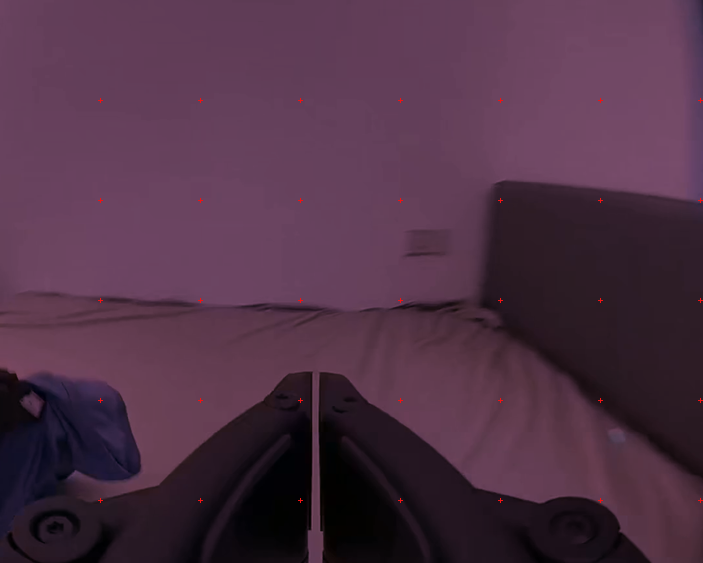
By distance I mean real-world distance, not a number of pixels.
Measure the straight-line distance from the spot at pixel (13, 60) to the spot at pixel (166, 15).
Looks like 761 millimetres.
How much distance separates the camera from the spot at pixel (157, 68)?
Looks like 1052 millimetres.
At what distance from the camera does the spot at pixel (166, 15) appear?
Looks like 992 millimetres.
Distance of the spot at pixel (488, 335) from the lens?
Estimated at 1211 millimetres.
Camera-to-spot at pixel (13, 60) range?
Somewhere near 905 millimetres.
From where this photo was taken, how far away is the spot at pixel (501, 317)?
Depth: 1307 millimetres.
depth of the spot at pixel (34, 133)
It's roughly 1031 millimetres from the lens.
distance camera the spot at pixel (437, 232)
That's 1391 millimetres.
